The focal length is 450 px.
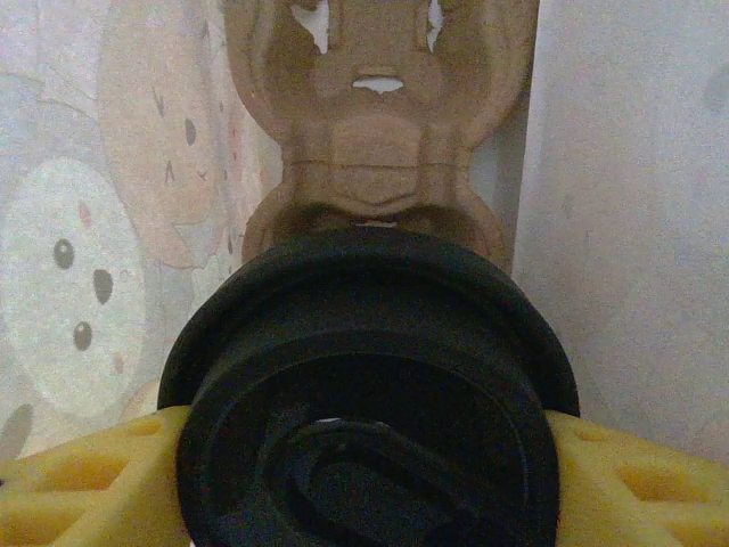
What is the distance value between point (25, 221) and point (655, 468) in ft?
0.361

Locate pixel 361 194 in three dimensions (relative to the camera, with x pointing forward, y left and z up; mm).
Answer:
(178, 0, 31)

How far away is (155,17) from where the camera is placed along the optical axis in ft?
0.378

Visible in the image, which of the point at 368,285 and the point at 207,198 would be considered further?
the point at 207,198

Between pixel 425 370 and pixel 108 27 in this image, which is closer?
pixel 425 370

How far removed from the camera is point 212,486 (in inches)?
2.94

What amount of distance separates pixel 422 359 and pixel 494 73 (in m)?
0.131

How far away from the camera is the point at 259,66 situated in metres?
0.165

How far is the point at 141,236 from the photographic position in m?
0.106

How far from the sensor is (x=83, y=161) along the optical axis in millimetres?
88

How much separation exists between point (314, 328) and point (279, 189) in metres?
0.121

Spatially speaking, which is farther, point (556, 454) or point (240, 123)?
point (240, 123)

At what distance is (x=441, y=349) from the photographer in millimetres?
67

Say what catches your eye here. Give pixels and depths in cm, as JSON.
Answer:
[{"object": "takeout coffee", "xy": [370, 399], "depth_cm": 7.4}, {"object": "brown moulded carrier", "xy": [382, 137], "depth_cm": 17.1}]

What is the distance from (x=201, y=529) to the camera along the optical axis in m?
0.079

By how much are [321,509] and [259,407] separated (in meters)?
0.023

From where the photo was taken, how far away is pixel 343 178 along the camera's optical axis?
0.579 ft

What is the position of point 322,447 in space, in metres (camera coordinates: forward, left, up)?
(0.074, 0.007, -0.029)
